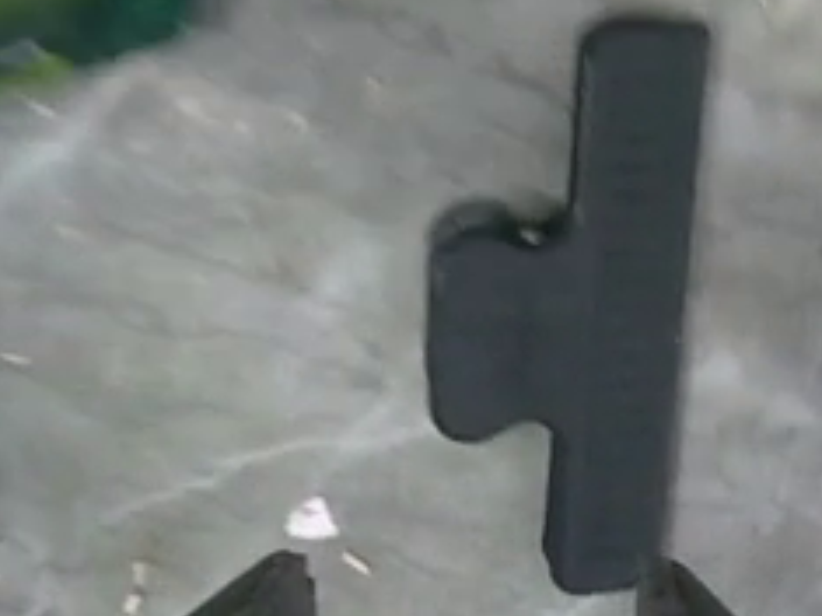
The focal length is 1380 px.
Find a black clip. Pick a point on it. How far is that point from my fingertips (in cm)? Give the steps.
Where the fingertips would meet: at (470, 576), depth: about 14.9 cm
Black clip: at (557, 316), depth: about 22.6 cm
Forward = object depth - fingertip depth = 22.6 - 14.9 = 7.7 cm
Right of the fingertips: about 1.2 cm
Down from the fingertips: about -3.3 cm
Distance = sqrt(forward^2 + right^2 + down^2) = sqrt(7.7^2 + 1.2^2 + (-3.3)^2) = 8.5 cm
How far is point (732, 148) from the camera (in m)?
0.228
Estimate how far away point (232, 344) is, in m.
0.249
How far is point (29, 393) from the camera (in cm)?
25.6
